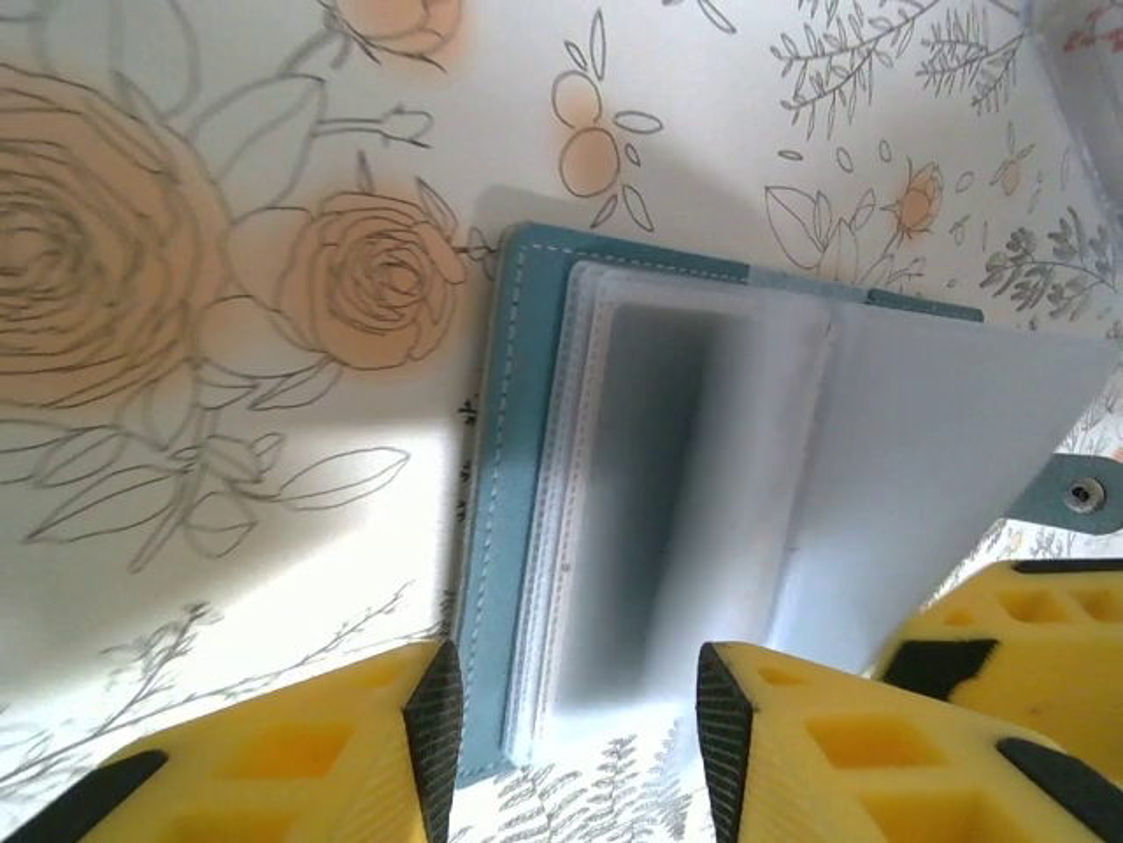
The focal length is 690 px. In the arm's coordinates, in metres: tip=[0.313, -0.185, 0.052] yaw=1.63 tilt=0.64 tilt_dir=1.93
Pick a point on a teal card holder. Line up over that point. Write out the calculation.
Teal card holder: pixel (520, 439)
Going straight down, the gripper lands at: (465, 574)
Gap right in the image: about 0.010 m
Gap up in the image: about 0.023 m
Image right, in the arm's axes = (cos(yaw), sin(yaw)) = (cos(1.63), sin(1.63)) = (-0.059, 0.998)
Image up, in the arm's axes = (-sin(yaw), cos(yaw)) = (-0.998, -0.059)
Move = gap right * image right + gap up * image up = 0.010 * (-0.059, 0.998) + 0.023 * (-0.998, -0.059) = (-0.024, 0.009) m
Goal = tip + move = (0.313, -0.185) + (-0.024, 0.009) = (0.289, -0.176) m
Length of the move = sqrt((-0.024)^2 + 0.009^2) = 0.026 m
Lined up to begin with (within 0.02 m)? 0.026 >= 0.02, so no
